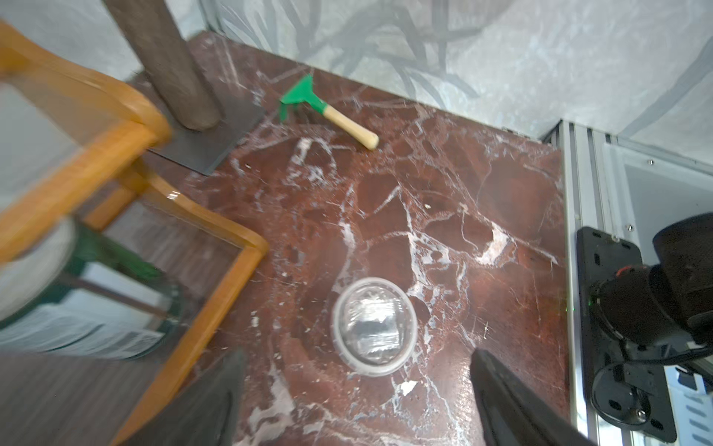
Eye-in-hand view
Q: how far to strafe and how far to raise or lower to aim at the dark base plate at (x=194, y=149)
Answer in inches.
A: left 8.9, up 0.6
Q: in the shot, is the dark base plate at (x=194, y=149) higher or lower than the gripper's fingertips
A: higher
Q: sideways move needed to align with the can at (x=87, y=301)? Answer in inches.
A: left 6.3
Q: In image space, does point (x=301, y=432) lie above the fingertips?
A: no
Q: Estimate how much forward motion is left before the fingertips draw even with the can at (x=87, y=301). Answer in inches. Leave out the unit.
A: 2.0
